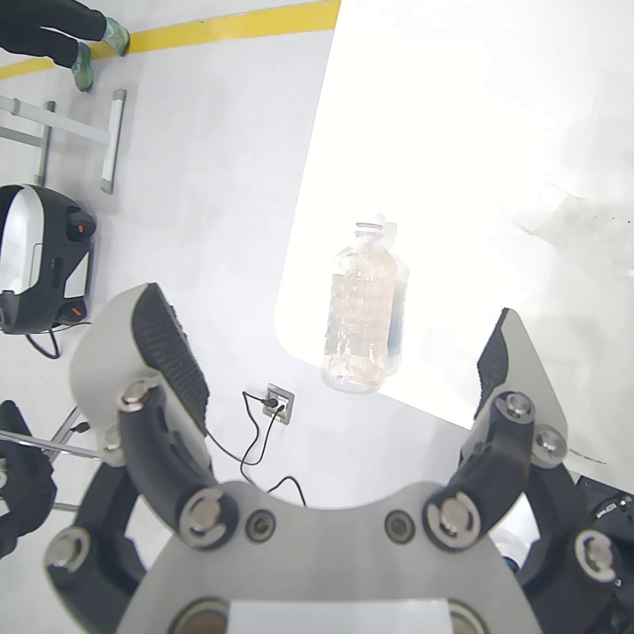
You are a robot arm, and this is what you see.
Input: How long is it, the bottle at pixel <364, 270>?
A) 5.7 centimeters B) 18.6 centimeters C) 3.1 centimeters D) 10.3 centimeters
Output: B
Input: Is the breadth of the bottle at pixel <364, 270> smaller than 3 centimeters?
A) Yes B) No
Output: B
Input: What's the camera depth reading for the bottle at pixel <364, 270>?
A) 20.2 centimeters B) 11.9 centimeters C) 58.7 centimeters D) 34.5 centimeters
Output: D
